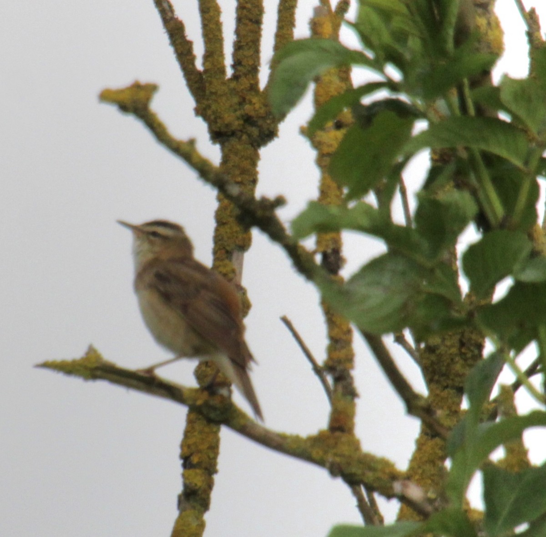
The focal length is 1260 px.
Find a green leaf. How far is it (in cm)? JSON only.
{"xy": [470, 425], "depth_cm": 53.5}
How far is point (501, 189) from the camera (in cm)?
56.9
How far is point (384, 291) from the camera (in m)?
0.537
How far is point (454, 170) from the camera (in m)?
0.578
